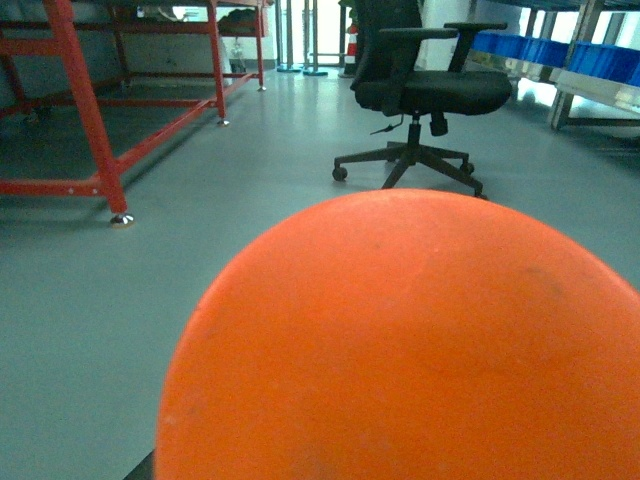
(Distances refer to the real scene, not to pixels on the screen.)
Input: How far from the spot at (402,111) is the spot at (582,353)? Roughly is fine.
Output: 1.43 m
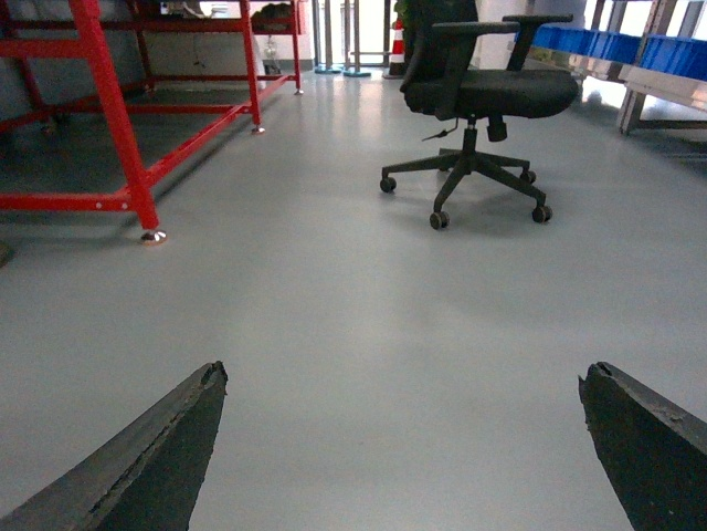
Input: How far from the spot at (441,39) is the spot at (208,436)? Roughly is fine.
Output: 1.58 m
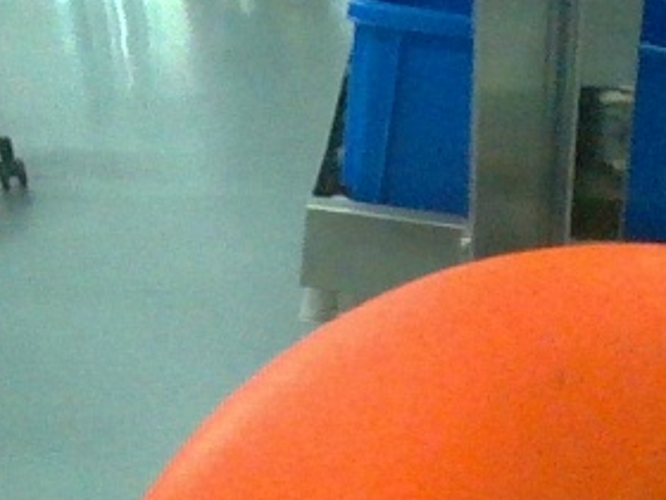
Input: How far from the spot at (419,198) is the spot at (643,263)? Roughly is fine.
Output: 0.73 m
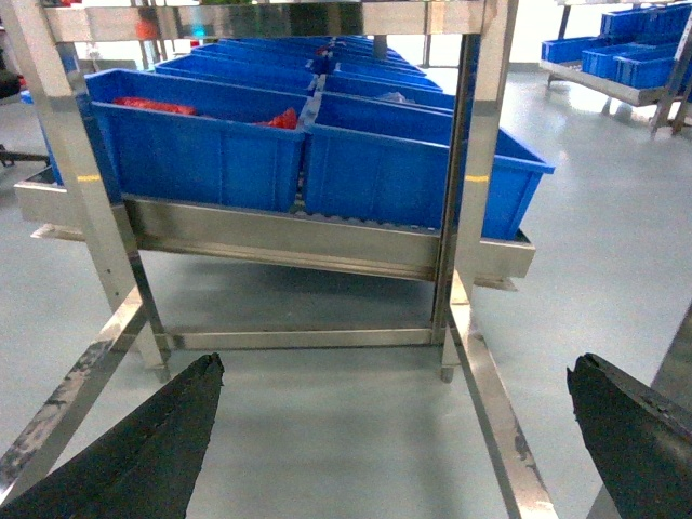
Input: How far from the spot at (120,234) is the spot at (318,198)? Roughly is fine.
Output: 0.35 m
